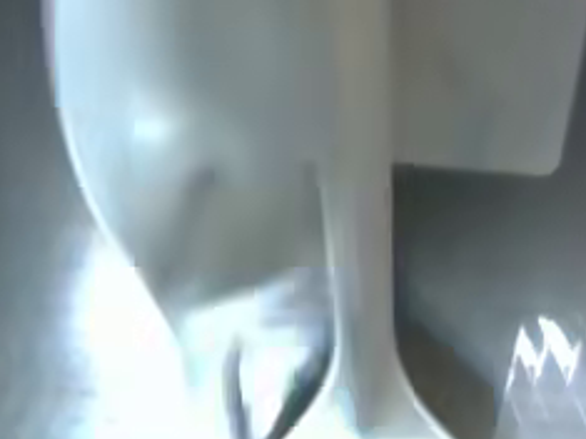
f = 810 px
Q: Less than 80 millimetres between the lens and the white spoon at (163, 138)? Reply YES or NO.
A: NO
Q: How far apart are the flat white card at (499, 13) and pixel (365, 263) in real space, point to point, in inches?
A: approx. 1.4 inches
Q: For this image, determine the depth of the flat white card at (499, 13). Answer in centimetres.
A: approx. 10.3 centimetres
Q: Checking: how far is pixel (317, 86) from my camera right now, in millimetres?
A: approx. 103 millimetres
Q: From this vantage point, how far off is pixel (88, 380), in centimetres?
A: approx. 12.1 centimetres
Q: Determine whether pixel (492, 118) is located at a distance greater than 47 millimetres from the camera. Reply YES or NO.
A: YES
